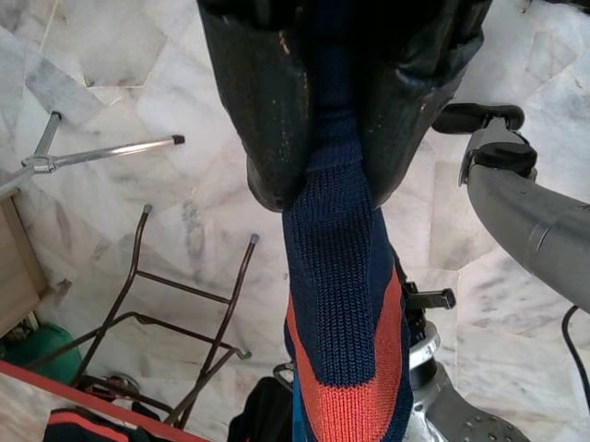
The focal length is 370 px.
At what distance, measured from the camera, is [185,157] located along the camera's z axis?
1.066m

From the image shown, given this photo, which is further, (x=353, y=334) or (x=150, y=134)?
(x=150, y=134)

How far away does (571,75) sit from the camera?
723 mm

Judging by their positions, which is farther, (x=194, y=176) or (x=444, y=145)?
(x=194, y=176)

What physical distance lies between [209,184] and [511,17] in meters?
0.824

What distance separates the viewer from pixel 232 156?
40.45 inches

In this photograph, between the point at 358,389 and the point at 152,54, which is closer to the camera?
the point at 358,389

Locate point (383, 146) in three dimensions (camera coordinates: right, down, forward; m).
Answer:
(0.017, -0.015, 0.069)

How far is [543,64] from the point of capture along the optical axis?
727 mm

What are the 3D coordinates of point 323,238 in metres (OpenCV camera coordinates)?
(0.006, 0.002, 0.071)

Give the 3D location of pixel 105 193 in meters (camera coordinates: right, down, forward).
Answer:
(-0.627, -0.117, 1.226)

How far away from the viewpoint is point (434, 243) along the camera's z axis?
0.994m

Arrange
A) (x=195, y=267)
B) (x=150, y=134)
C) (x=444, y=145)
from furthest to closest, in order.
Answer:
(x=195, y=267) > (x=150, y=134) > (x=444, y=145)

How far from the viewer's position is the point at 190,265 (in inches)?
51.22

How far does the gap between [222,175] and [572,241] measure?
0.898m

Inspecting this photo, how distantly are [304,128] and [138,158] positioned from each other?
1.166 meters

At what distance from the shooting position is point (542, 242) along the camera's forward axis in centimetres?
32.8

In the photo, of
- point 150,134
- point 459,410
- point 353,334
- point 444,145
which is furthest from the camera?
point 150,134

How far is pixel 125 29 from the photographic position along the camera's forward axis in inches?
36.59

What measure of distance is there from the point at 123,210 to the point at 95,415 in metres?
0.746

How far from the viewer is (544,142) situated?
794 mm

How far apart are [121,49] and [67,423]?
87.2 cm

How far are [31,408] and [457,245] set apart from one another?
102.6 cm
